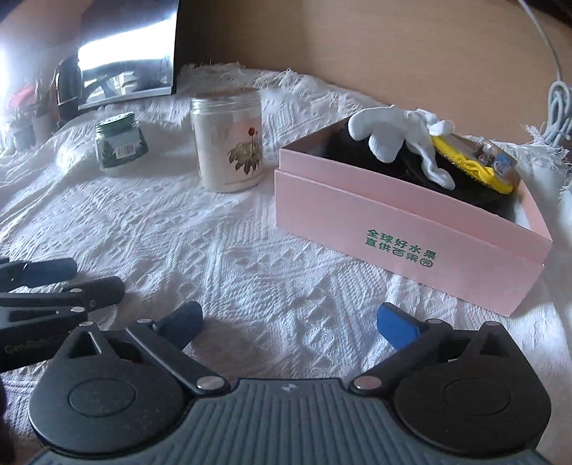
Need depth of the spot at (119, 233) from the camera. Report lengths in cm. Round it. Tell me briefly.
Roughly 21 centimetres from the viewpoint.
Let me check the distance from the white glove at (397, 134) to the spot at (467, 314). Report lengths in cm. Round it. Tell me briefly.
~15 centimetres
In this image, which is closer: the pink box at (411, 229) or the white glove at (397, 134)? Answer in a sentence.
The pink box is closest.
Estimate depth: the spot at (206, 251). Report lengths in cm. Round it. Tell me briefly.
About 19 centimetres from the camera.
